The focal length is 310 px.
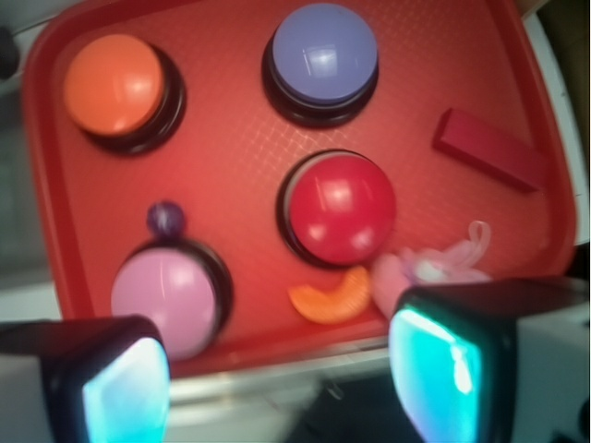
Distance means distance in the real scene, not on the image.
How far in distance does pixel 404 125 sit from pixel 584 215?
19.7 centimetres

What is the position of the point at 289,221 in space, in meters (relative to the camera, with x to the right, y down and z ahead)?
(0.006, -0.003, 0.206)

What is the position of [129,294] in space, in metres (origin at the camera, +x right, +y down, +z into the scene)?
(-0.097, 0.044, 0.192)

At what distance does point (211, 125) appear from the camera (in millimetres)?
228

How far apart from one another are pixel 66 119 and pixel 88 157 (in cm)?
3.6

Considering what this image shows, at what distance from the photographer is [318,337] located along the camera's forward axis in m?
0.217

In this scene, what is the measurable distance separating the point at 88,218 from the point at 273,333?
0.165m

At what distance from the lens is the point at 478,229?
231 mm

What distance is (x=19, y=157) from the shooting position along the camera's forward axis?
0.751 ft

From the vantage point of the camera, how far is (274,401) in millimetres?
214

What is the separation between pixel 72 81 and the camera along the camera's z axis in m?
0.191

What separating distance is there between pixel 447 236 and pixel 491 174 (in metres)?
0.062

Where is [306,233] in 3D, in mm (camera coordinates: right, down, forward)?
(17, 5, 202)

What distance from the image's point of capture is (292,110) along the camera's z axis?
0.217 m

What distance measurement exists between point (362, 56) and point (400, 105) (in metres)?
0.054

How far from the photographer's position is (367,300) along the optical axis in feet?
0.712

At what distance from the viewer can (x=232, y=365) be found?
0.699 feet

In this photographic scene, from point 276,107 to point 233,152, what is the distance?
0.047 metres
